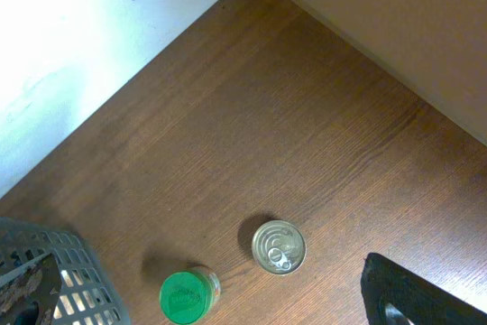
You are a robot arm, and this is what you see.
Someone behind the camera has a finger on the green-lidded jar at (190, 292). Should I tell them to slide it right or left to reach the small round metal can at (279, 244)?
A: left
B: right
Answer: B
Turned a quarter turn clockwise, would the small round metal can at (279, 244) sit above the green-lidded jar at (190, 292) in the picture?
A: no
B: yes
Answer: A
